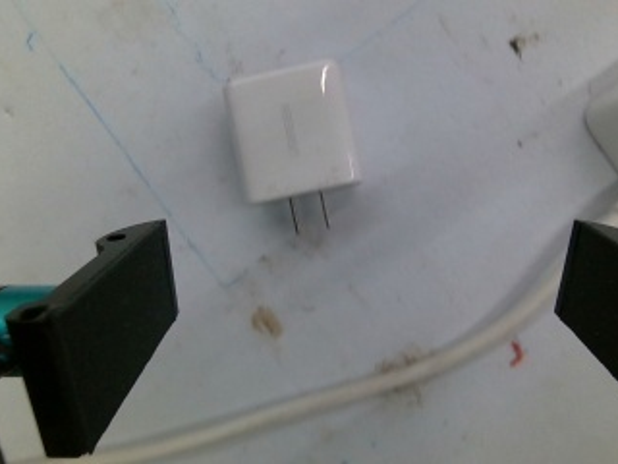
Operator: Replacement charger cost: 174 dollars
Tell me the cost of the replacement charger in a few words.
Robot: 174 dollars
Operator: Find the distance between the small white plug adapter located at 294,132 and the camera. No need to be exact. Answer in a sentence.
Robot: The small white plug adapter located at 294,132 appears at a camera distance of 16cm.
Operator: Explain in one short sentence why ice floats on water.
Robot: Ice floats because it is less dense than liquid water.
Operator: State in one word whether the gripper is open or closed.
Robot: Open
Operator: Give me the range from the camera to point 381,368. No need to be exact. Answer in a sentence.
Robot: By my estimate, point 381,368 is 19cm from the camera.
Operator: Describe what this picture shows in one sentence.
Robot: A white two-pronged plug adapter lies on a stained white surface near a pale cable, with two black gripper fingers at the sides of the view.
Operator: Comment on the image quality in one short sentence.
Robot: The image is slightly soft and grainy.
